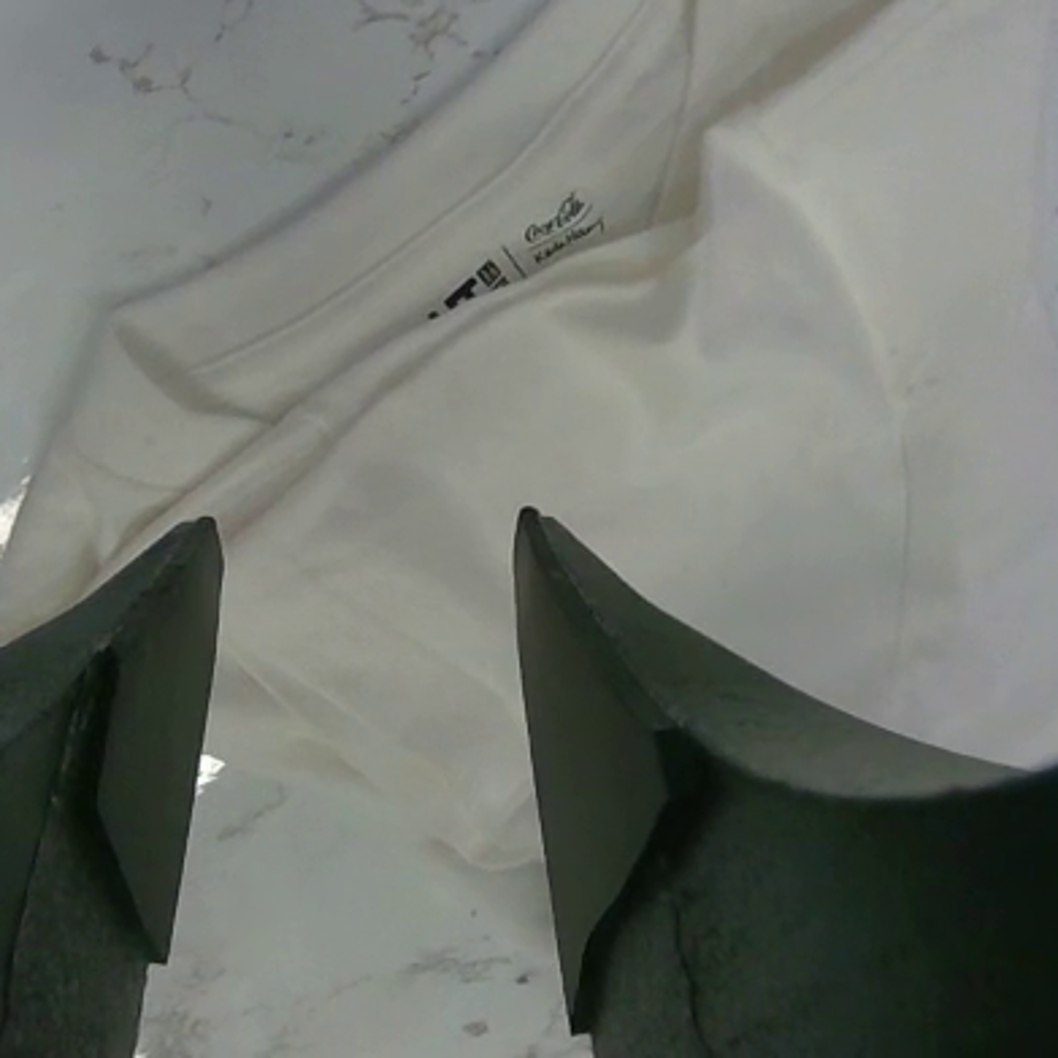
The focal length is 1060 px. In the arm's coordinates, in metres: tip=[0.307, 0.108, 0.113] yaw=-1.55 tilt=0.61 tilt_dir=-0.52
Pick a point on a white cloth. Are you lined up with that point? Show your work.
White cloth: pixel (775, 382)
Where the gripper would land if it went straight down: (215, 346)
Error right in the image ~ 0.138 m
Error up in the image ~ -0.019 m
Image right, in the arm's axes = (cos(yaw), sin(yaw)) = (cos(-1.55), sin(-1.55)) = (0.021, -1.000)
Image up, in the arm's axes = (-sin(yaw), cos(yaw)) = (1.000, 0.021)
Move = error right * image right + error up * image up = 0.138 * (0.021, -1.000) + (-0.019) * (1.000, 0.021) = (-0.016, -0.138) m
New position = tip + move = (0.307, 0.108) + (-0.016, -0.138) = (0.291, -0.030) m
Distance to move = sqrt((-0.016)**2 + (-0.138)**2) = 0.139 m
Lined up (within 0.02 m)? 0.139 >= 0.02, so no
